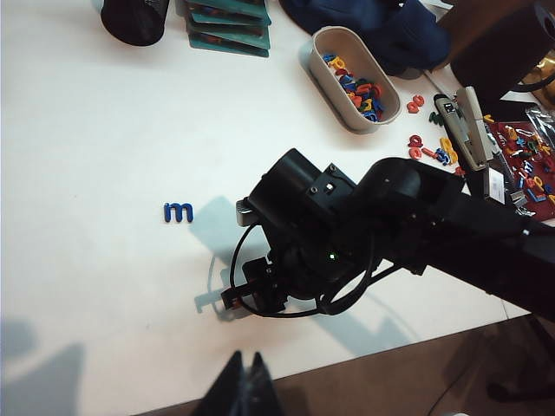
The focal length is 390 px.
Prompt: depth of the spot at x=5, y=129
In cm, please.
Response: 44.1

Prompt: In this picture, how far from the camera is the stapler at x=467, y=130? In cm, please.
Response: 76.5

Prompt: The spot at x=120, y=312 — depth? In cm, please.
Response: 42.2

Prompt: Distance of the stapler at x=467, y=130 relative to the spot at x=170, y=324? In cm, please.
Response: 64.5

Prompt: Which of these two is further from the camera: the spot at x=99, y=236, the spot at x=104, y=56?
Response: spot at x=104, y=56

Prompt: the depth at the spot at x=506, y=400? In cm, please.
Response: 156.0

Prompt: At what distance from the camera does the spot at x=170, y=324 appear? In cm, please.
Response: 43.8

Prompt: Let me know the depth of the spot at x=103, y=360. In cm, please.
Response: 40.0

